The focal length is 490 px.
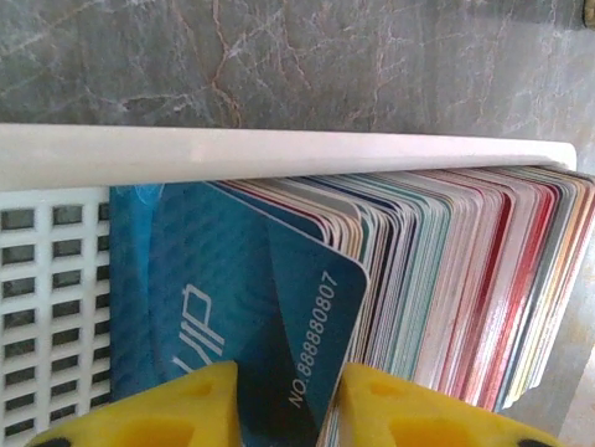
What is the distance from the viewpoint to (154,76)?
0.105 m

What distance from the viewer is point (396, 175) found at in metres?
0.110

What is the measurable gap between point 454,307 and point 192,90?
7.9cm

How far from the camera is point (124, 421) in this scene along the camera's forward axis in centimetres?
7.1

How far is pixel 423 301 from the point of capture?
0.336ft

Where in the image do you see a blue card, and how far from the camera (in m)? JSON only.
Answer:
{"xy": [201, 283], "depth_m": 0.090}

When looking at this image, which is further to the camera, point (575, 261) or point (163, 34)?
point (575, 261)

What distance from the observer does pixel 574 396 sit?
1.841ft

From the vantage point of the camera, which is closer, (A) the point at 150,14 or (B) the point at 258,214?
(B) the point at 258,214

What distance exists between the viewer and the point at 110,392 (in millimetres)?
124

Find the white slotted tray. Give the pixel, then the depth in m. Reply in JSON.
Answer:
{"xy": [15, 283], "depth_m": 0.099}

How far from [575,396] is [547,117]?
0.448 m

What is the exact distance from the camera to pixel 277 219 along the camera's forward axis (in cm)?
7.6

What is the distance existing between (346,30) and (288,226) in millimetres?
85

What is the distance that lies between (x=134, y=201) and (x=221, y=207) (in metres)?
0.026

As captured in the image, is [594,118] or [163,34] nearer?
[163,34]

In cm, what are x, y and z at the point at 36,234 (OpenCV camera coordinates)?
(-5.3, 0.2, 9.8)

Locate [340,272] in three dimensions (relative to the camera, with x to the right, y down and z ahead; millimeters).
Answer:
(6, 7, 71)

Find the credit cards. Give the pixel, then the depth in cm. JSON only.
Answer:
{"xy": [449, 271], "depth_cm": 10.6}

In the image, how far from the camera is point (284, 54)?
4.94 inches
